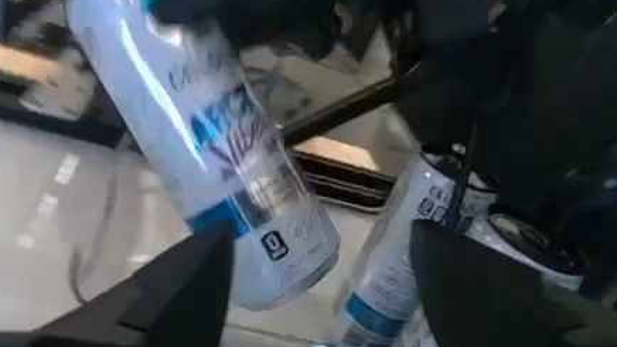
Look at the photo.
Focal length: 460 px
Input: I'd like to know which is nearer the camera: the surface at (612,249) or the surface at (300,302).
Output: the surface at (300,302)
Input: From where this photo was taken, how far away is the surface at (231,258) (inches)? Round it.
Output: 4 inches
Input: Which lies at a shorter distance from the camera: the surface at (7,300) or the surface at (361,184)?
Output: the surface at (7,300)
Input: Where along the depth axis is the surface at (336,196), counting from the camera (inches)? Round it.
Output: 22 inches
